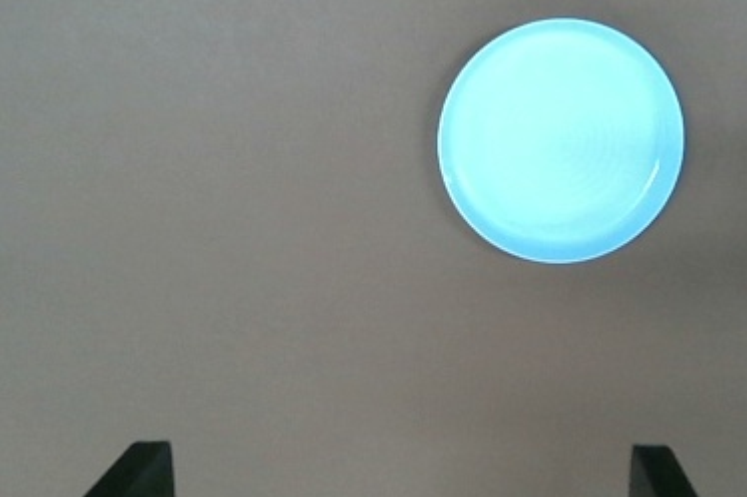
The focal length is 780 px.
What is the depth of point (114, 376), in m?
0.643
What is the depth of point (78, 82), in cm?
60.5
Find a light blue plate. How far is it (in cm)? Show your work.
Position in the image: (560, 122)
Opposite edges: (473, 228), (648, 53)
Apparent size = sqrt((648 - 473)^2 + (228 - 53)^2) = 247 px
Real size ≈ 18.7 cm
Distance from the camera = focal length * real size / apparent size = 780 * 18.7 / 247 = 59.1 cm
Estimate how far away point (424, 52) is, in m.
0.597
